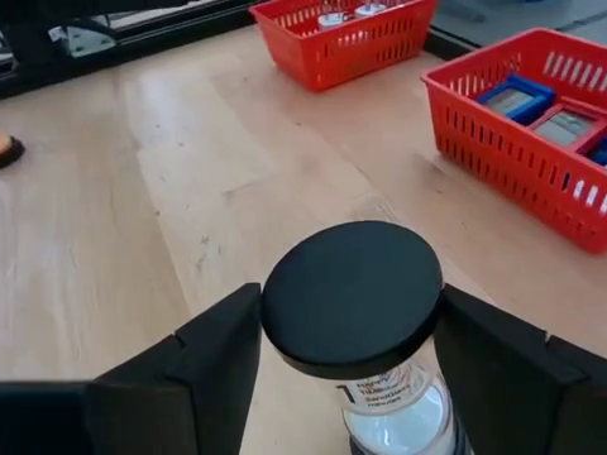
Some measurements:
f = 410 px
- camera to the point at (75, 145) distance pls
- Around 37.1 centimeters.
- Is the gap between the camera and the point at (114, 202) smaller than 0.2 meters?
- No.
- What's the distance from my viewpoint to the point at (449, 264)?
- I'd say 23.1 centimeters.
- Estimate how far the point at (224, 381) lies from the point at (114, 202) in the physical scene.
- Best guess: 26.9 centimeters.
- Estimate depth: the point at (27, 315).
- Approximately 24.1 centimeters.
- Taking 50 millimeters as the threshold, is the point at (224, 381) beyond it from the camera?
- Yes.
